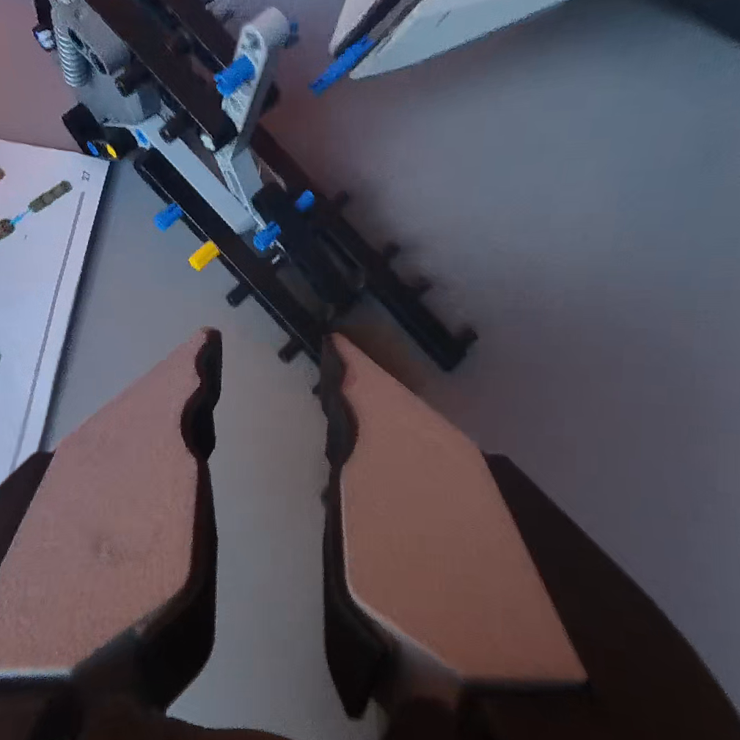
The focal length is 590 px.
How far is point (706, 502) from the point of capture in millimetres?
224

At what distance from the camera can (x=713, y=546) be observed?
22.0 centimetres

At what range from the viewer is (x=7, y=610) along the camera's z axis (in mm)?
62

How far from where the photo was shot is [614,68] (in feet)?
0.886

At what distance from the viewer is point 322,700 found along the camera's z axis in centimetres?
17.1

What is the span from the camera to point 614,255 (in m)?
0.244

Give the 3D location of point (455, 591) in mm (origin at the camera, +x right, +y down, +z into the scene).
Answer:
(10, 28, 74)

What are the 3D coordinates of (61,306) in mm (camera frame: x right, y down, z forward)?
(-101, -20, 179)

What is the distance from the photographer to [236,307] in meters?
0.197

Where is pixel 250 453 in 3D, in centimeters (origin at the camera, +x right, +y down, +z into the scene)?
(-4.0, 2.8, 18.5)

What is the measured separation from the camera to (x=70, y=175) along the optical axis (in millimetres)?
192

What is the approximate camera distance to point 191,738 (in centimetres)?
15.6

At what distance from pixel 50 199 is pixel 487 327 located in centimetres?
15.8
